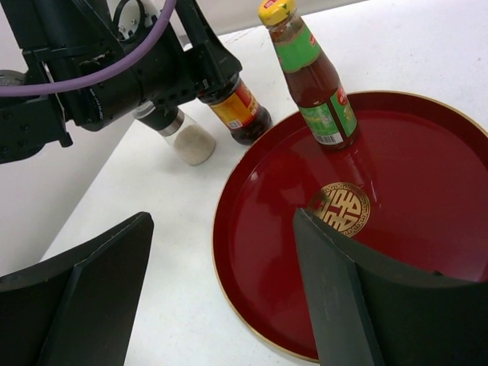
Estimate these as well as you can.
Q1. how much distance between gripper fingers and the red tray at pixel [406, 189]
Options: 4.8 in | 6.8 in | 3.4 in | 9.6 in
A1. 9.6 in

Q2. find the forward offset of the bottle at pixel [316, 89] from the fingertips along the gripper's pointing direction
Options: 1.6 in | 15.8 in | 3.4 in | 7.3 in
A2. 7.3 in

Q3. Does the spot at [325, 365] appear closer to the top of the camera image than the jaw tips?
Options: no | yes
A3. no

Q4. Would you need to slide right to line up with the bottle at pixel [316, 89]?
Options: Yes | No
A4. Yes

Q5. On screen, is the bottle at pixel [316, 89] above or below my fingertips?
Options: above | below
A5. above

